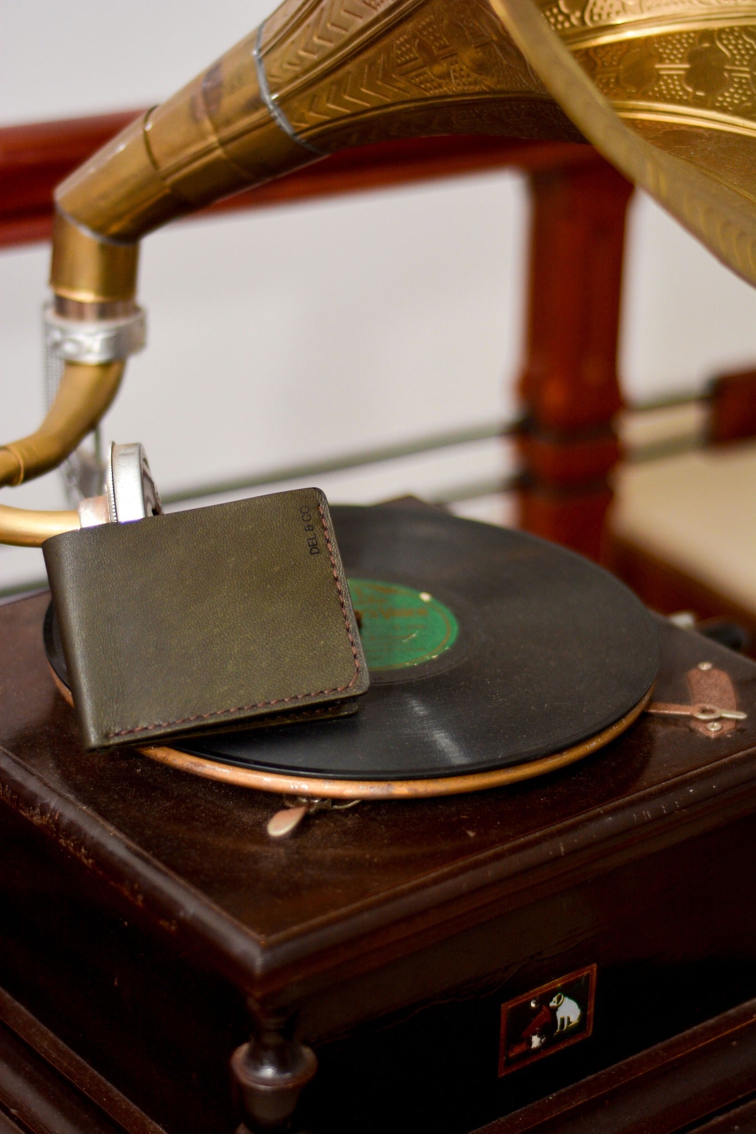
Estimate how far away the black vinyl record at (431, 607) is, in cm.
115.0
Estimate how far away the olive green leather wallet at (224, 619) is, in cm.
107.1
